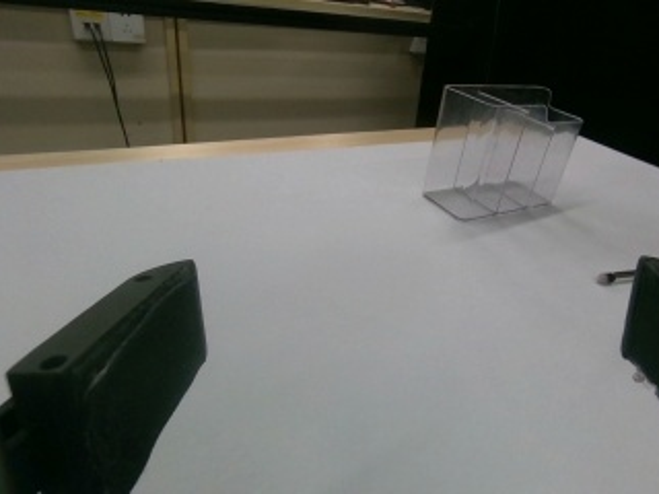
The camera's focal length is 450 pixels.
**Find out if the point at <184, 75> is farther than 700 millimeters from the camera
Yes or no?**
Yes.

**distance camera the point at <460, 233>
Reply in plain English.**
The point at <460, 233> has a depth from the camera of 358 millimeters.

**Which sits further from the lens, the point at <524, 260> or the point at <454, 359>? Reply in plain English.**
Of the point at <454, 359> and the point at <524, 260>, the one with the larger depth is the point at <524, 260>.

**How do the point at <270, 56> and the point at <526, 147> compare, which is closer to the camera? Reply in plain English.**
The point at <270, 56> and the point at <526, 147> differ in depth, and the closer of them is the point at <526, 147>.

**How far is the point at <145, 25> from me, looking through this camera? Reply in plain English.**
From the viewpoint of this photo, the point at <145, 25> is 1284 millimeters away.

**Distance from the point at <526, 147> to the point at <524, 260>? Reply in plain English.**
From the point at <524, 260> to the point at <526, 147> it is 101 millimeters.

